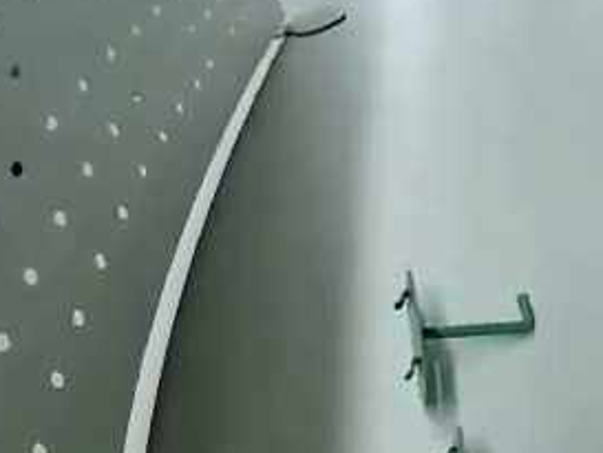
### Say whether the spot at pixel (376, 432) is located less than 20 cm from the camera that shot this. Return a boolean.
True

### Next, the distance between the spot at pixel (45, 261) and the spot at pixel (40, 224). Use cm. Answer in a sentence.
The distance from the spot at pixel (45, 261) to the spot at pixel (40, 224) is 1.3 cm.

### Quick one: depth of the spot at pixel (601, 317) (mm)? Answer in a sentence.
Looking through the camera, the spot at pixel (601, 317) is about 127 mm away.

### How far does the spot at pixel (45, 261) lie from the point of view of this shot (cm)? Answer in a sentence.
Along the camera's viewing axis, the spot at pixel (45, 261) is 14.9 cm out.

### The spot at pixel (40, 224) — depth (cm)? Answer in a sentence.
The depth of the spot at pixel (40, 224) is 15.0 cm.

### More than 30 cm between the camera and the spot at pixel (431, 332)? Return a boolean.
False

